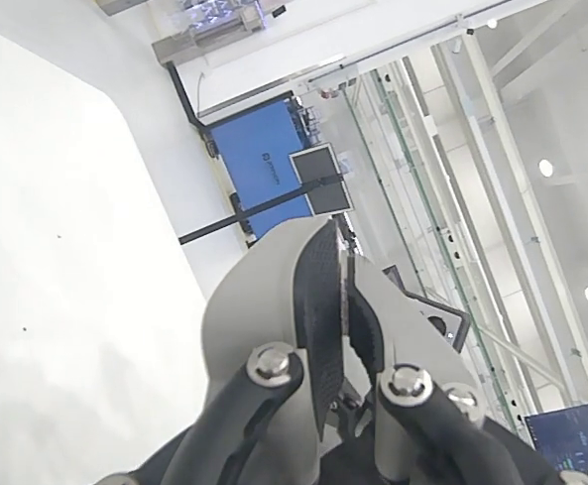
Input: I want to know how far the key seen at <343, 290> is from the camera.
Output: Looks like 12.9 cm.
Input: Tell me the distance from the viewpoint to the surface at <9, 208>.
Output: Somewhere near 41.2 cm.
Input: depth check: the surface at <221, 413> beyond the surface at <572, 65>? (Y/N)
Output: N
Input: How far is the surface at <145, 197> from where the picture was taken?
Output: Approximately 75.3 cm.
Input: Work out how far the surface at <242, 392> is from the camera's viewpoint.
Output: 9.0 cm, roughly.
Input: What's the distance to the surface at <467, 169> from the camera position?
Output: The depth is 569.6 cm.
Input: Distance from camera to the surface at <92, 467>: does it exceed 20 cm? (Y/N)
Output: Y
